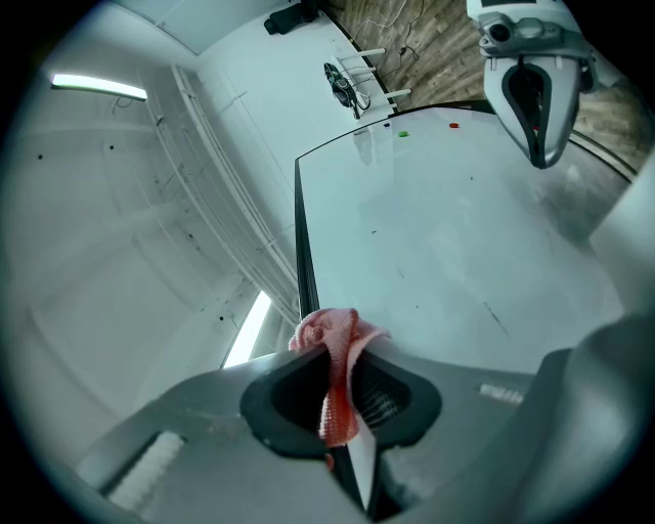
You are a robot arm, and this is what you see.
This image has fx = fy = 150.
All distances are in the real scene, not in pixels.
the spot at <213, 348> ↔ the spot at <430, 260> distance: 2348 mm
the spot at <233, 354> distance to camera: 1011 mm
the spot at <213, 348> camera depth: 1531 mm
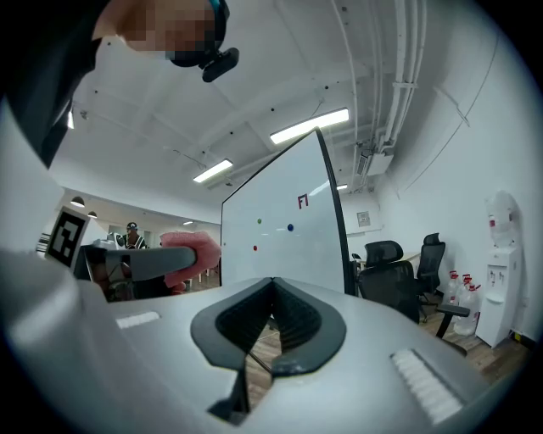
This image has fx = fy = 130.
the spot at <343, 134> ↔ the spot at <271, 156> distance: 1738 mm
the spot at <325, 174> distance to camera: 457 mm
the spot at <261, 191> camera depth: 765 mm
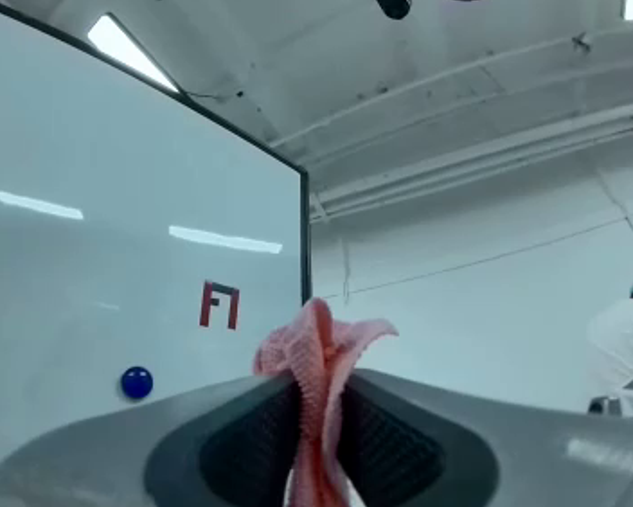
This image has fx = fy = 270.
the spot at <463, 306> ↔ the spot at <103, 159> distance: 2071 mm
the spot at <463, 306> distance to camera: 1802 mm
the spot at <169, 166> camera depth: 317 mm
